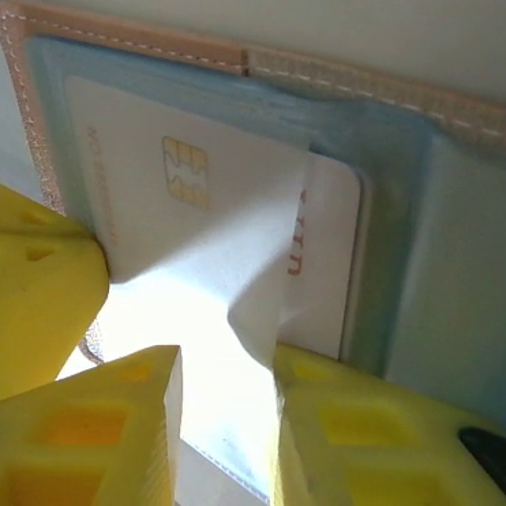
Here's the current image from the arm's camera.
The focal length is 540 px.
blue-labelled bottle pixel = Not in the image.
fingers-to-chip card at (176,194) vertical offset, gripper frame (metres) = 0.03 up
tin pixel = Can't see any tin.
